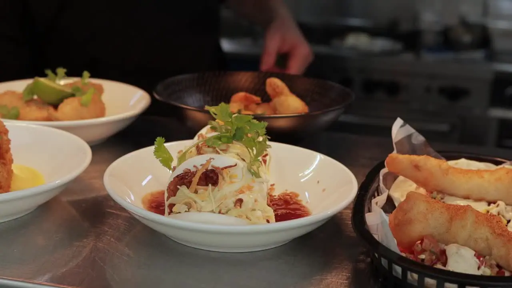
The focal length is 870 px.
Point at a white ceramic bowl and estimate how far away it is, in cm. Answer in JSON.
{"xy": [285, 175], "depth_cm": 88.1}
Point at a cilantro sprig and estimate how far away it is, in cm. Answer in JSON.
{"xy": [226, 136], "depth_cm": 80.2}
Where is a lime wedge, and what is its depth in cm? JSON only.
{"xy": [51, 91], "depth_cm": 99.1}
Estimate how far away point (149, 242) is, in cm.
78.9
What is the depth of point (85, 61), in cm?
134.7
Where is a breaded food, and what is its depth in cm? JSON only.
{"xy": [79, 109], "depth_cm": 96.8}
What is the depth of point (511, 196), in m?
0.796
